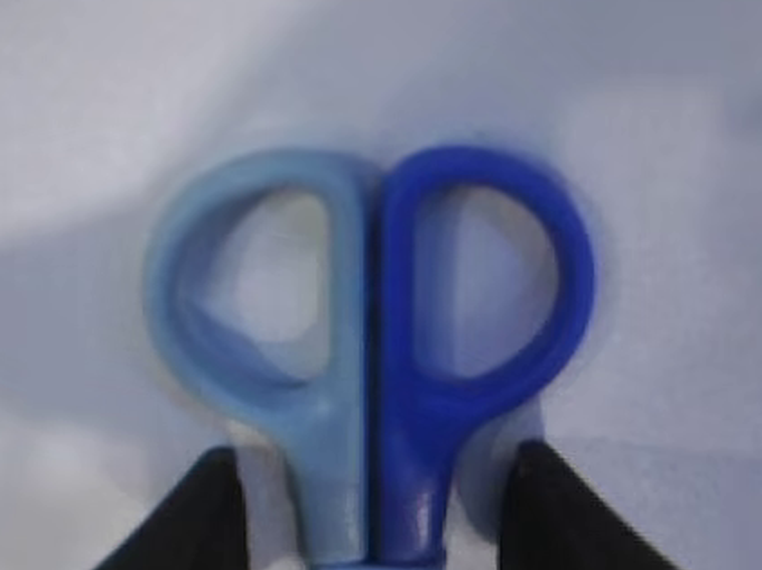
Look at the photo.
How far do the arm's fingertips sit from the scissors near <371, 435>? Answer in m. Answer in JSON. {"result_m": 0.011}
